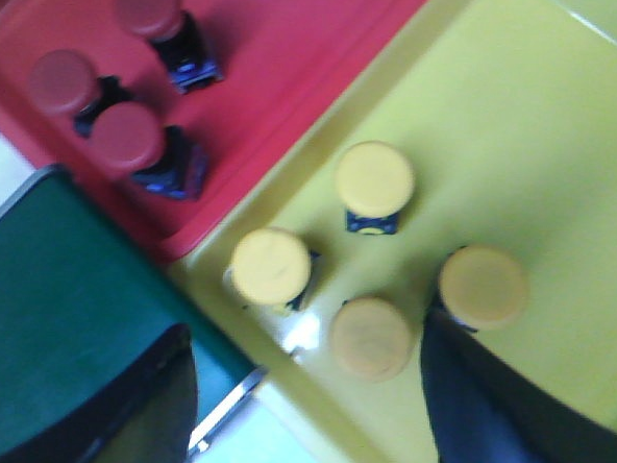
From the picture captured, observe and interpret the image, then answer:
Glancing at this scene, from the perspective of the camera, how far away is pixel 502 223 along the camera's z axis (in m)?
0.310

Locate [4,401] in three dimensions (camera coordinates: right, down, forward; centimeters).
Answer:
(-14.9, 8.3, 25.4)

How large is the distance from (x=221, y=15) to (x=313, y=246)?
174 mm

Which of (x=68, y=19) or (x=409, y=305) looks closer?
(x=409, y=305)

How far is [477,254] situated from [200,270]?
0.157 metres

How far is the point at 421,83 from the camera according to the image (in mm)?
330

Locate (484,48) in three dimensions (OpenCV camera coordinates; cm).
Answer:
(11.2, -11.7, 32.9)

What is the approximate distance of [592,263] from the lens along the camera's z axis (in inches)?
11.84

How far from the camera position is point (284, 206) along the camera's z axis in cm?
32.7

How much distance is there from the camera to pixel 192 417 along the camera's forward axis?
4.27 inches

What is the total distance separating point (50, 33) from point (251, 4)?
0.149m

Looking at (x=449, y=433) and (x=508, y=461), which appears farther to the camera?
(x=449, y=433)

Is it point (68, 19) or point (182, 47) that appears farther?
point (68, 19)

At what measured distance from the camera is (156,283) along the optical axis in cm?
26.0

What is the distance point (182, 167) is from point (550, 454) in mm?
266

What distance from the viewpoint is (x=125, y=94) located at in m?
0.314

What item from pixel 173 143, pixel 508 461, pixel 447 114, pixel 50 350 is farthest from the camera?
pixel 447 114

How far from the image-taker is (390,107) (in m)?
0.330

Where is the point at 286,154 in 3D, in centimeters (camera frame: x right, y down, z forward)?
(-1.3, -4.5, 30.2)

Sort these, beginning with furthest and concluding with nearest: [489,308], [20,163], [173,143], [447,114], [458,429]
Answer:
1. [20,163]
2. [447,114]
3. [173,143]
4. [489,308]
5. [458,429]

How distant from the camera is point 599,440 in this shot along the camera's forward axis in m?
0.068

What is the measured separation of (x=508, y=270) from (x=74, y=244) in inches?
8.37

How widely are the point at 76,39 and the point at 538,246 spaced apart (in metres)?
0.339
